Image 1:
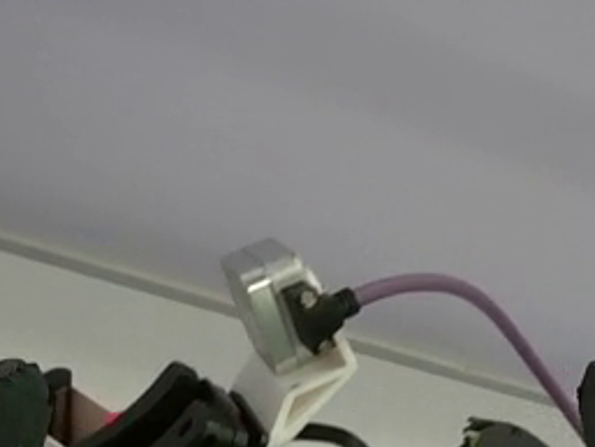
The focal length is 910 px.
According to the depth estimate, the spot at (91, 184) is 78.7 cm from the camera.
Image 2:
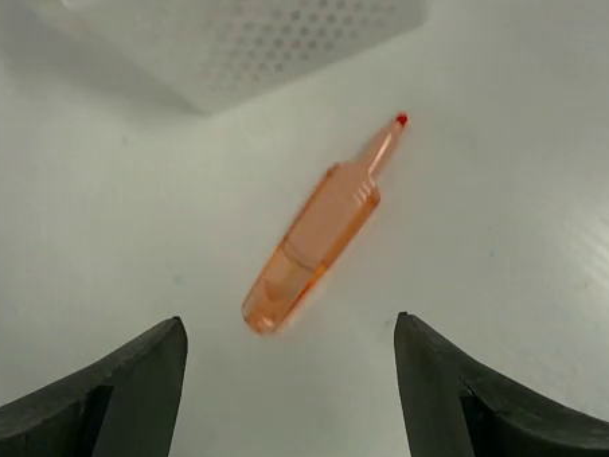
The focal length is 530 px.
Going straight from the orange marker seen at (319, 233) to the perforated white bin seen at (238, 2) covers 10.0 cm.
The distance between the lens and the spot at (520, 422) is 7.4 cm.
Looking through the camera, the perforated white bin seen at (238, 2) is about 19.5 cm away.
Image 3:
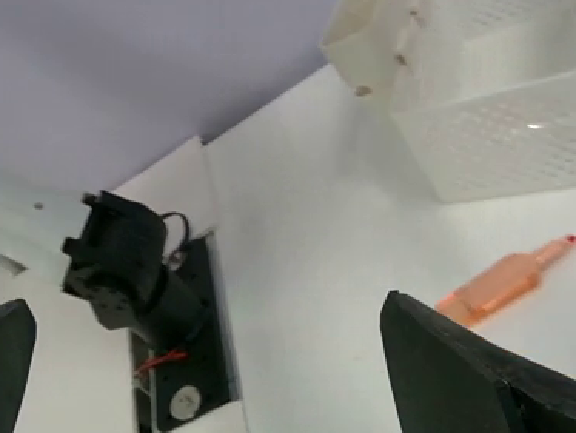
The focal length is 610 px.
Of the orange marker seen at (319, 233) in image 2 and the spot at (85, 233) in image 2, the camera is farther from the spot at (85, 233) in image 2.
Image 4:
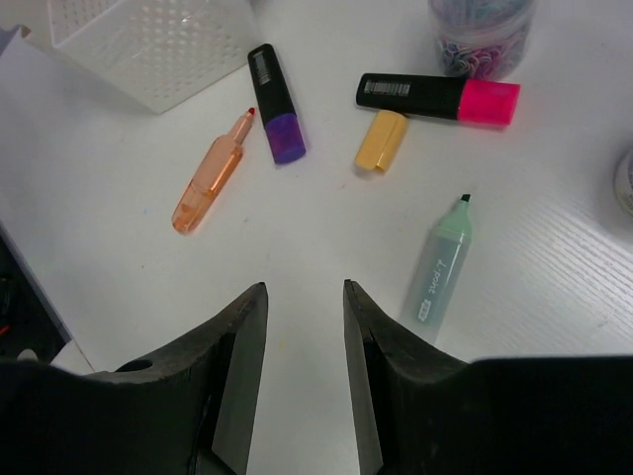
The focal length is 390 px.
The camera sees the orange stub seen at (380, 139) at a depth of 26.1 cm.
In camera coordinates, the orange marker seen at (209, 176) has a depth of 31.2 cm.
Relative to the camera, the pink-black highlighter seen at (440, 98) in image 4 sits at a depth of 25.0 cm.
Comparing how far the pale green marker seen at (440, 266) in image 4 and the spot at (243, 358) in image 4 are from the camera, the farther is the pale green marker seen at (440, 266) in image 4.
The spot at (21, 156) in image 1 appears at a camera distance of 77.3 cm.
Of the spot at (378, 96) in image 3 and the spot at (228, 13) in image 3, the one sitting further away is the spot at (228, 13) in image 3.
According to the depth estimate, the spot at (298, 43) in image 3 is 71.6 cm from the camera.
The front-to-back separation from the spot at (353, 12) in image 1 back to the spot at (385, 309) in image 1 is 14.5 cm.
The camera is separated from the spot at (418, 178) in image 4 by 26.1 cm.
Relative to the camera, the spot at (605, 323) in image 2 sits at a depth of 20.8 cm.
